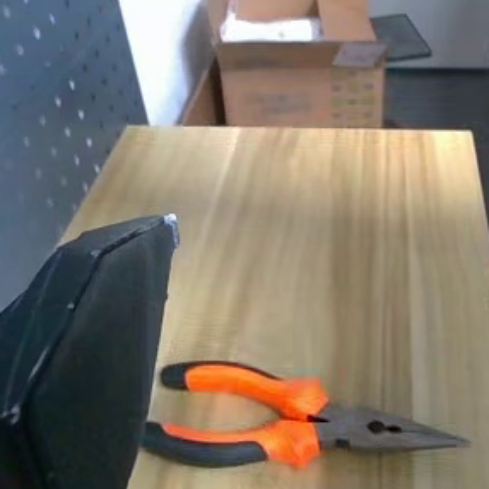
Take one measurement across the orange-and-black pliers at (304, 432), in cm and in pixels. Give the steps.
Actual size ≈ 4.1 cm
Edge pixels: (304, 464), (306, 380)
Size in the image = √((306 − 304)² + (464 − 380)²) = 84 px
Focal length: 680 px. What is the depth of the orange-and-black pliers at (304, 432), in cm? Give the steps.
Depth = focal length × actual size / size in the image = 680 × 4.1 / 84 = 33.2 cm
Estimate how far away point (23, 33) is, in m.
0.400
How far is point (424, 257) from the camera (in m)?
0.434
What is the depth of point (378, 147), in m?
0.528
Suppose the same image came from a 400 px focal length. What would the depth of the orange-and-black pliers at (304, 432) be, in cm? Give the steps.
Depth = focal length × actual size / size in the image = 400 × 4.1 / 84 = 19.5 cm
